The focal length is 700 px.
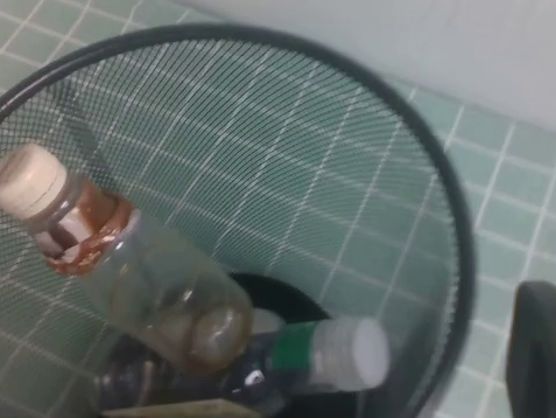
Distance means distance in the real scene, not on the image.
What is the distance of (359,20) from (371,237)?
0.193 metres

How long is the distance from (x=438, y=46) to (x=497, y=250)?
183 mm

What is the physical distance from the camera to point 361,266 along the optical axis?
0.595 meters

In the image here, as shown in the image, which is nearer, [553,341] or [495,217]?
[553,341]

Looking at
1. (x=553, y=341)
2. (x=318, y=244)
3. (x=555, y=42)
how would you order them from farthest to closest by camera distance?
(x=318, y=244) > (x=555, y=42) > (x=553, y=341)

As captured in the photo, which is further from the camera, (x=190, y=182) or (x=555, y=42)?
(x=190, y=182)

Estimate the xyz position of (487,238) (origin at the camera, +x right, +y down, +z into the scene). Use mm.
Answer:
(183, 26, 613)

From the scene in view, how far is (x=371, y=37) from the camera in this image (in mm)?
636

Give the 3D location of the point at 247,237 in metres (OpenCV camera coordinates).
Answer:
(-0.027, 0.025, 0.620)

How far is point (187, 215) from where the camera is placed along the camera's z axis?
24.94 inches

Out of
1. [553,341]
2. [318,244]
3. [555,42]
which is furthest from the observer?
[318,244]

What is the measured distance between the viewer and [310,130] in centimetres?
67.4

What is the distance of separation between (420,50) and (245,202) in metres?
0.205

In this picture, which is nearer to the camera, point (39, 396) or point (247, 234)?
point (39, 396)

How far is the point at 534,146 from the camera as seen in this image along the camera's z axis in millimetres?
659

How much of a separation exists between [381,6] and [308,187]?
170 millimetres

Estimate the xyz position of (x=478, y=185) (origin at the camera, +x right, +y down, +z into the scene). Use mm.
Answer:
(183, -22, 641)

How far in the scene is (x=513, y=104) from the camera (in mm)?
621

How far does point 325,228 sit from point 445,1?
0.212m

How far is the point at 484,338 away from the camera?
1.867ft

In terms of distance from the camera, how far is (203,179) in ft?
2.139

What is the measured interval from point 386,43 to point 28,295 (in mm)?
376

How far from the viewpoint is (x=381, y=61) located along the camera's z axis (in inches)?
25.82
